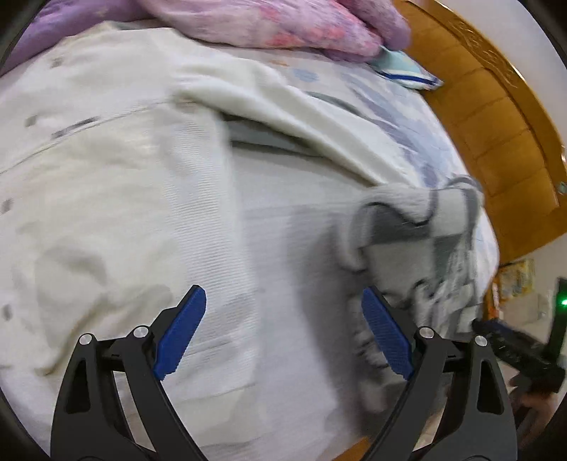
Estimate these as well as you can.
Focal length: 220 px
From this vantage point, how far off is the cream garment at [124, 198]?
around 15.1 cm
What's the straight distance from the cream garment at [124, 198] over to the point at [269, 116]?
around 17.8 cm
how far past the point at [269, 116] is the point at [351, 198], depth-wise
around 4.6 cm
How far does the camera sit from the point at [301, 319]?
around 19.8 cm
